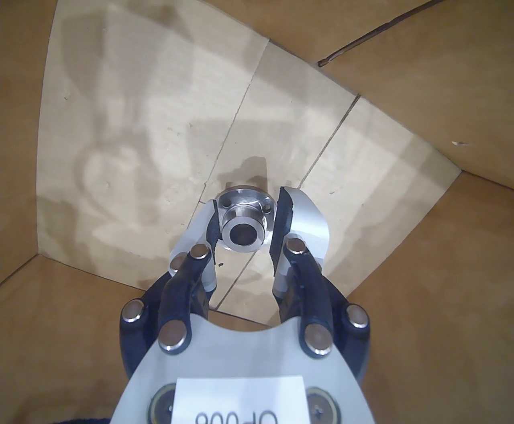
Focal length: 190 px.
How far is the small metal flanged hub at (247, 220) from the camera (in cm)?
12.7
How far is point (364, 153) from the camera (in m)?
0.129
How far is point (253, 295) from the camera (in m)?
0.186
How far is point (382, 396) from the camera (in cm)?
12.7
